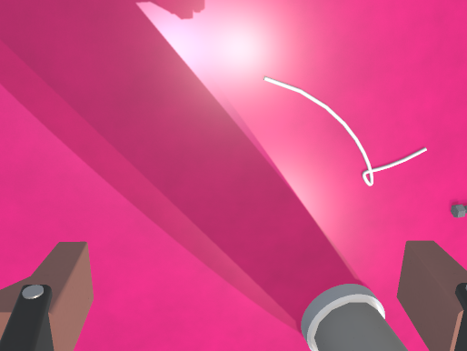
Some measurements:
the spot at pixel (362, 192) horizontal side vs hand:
right
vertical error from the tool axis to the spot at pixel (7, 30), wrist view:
up 5.0 cm
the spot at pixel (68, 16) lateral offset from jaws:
left 11.1 cm
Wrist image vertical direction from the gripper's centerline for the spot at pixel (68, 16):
up
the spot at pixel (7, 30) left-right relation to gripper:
left
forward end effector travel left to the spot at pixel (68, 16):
22.4 cm
